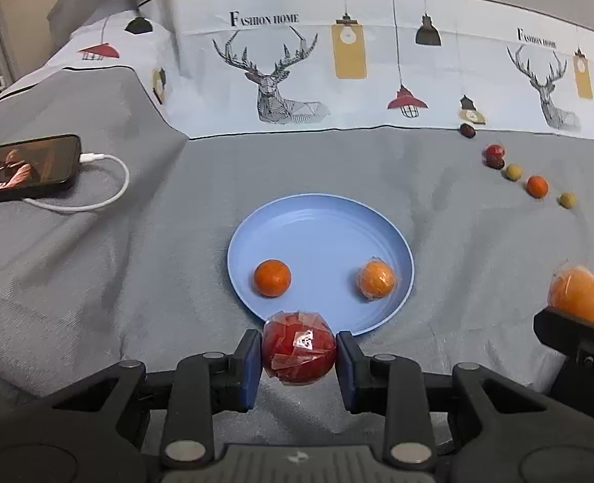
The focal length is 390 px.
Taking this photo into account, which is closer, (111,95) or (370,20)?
(111,95)

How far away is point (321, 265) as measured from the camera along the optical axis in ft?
1.420

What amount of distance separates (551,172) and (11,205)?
2.596ft

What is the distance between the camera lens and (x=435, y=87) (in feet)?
2.276

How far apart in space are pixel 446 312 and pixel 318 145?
1.121 ft

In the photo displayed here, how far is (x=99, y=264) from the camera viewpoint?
0.310 metres

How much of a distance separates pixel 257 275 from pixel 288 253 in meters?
0.063

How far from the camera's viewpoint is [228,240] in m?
0.451

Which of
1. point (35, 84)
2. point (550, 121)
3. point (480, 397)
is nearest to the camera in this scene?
point (480, 397)

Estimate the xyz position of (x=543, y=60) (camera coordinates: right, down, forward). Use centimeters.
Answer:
(58.0, -43.2, 69.6)

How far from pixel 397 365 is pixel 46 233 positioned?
0.280 meters

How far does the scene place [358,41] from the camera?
664 mm

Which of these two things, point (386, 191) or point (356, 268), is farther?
point (386, 191)

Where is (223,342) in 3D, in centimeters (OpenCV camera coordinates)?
(-6.9, 9.4, 34.6)

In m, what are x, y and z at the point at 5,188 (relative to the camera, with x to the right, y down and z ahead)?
(-0.252, -0.047, 0.260)

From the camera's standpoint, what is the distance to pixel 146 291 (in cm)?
38.2

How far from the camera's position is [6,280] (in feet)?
0.673

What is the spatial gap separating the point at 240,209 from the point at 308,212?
9.0cm

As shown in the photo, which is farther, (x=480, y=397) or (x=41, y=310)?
(x=41, y=310)

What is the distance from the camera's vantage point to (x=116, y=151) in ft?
1.226

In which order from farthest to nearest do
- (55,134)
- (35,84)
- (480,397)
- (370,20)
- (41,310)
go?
(370,20)
(35,84)
(55,134)
(41,310)
(480,397)

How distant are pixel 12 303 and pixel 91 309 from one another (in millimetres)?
78

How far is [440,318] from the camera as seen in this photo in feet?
1.259
